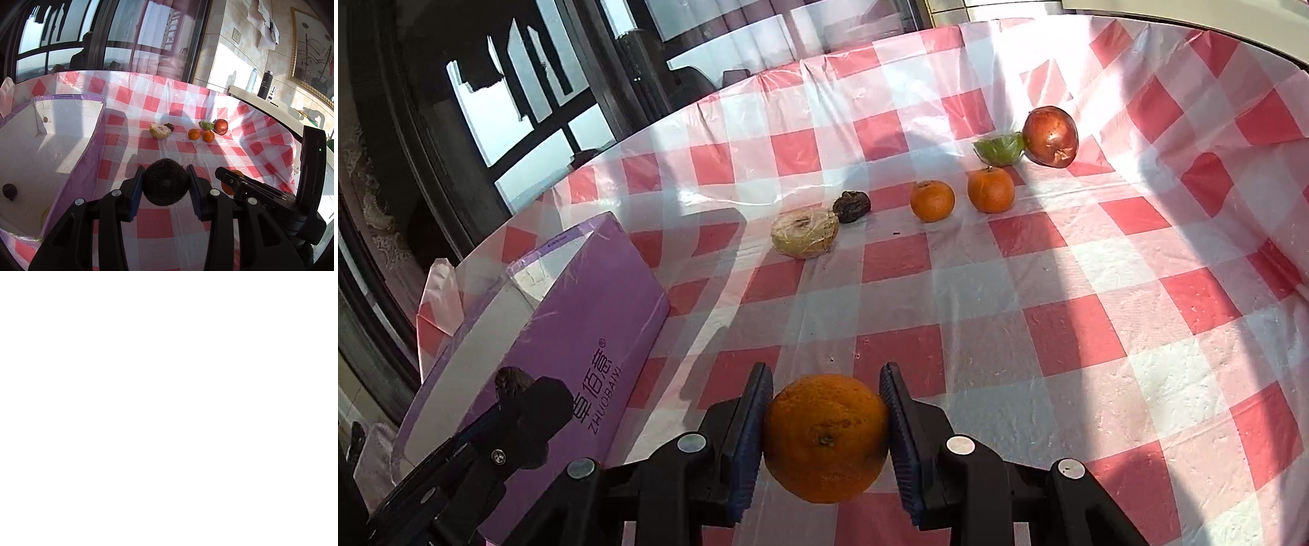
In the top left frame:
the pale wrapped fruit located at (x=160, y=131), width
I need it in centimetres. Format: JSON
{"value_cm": 6.0}

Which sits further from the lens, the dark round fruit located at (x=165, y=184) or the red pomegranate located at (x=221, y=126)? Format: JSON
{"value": "red pomegranate"}

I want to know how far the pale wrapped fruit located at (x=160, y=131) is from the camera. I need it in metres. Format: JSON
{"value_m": 0.368}

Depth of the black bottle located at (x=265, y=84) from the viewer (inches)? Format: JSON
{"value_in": 22.7}

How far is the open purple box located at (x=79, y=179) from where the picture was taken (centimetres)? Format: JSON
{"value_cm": 11.5}

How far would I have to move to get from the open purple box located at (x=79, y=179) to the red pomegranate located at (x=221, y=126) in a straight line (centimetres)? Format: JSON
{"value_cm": 50.6}

